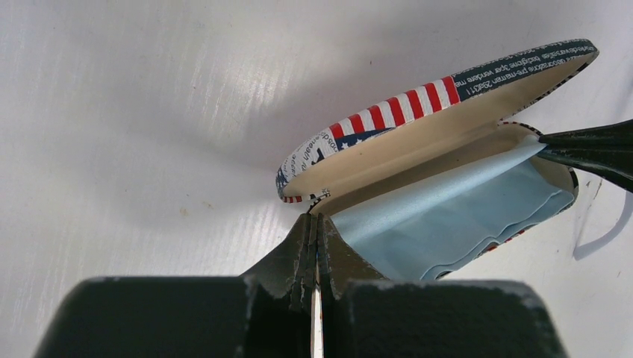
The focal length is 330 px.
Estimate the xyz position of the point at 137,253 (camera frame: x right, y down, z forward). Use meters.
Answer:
(-0.087, 0.030, 0.145)

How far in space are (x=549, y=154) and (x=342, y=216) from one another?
116 mm

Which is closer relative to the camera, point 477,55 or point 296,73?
point 296,73

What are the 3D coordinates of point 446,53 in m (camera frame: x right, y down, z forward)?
(0.063, -0.072, 0.170)

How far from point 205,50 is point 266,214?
3.15 inches

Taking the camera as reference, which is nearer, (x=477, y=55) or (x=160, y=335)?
(x=160, y=335)

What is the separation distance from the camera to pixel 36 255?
13.0 centimetres

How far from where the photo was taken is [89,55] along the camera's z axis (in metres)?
0.115

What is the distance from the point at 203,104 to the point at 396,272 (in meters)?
0.116

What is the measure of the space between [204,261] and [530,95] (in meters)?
0.197

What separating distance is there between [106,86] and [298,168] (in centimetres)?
8.1

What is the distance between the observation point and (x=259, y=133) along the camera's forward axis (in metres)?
0.148

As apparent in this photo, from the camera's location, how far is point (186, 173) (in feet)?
0.466

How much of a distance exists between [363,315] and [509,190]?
179 millimetres

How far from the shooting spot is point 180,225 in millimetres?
148

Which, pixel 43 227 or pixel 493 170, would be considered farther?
pixel 493 170

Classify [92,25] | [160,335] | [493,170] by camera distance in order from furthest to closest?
[493,170]
[92,25]
[160,335]

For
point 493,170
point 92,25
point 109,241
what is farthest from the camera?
point 493,170

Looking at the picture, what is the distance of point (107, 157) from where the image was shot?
0.420 ft

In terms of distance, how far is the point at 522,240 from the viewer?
9.79 inches

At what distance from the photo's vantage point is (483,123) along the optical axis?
189 millimetres

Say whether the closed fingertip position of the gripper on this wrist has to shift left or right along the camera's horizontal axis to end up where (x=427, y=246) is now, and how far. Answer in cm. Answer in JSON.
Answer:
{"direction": "right", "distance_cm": 5.2}

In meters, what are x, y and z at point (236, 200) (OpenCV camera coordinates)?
(-0.043, 0.006, 0.155)

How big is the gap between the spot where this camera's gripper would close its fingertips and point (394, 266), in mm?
40

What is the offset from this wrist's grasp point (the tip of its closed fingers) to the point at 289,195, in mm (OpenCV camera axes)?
(-15, -15, -5)

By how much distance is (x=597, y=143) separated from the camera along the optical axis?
145mm

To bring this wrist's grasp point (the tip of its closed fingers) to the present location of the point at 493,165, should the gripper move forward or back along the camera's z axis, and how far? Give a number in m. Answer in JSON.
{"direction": "forward", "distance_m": 0.023}
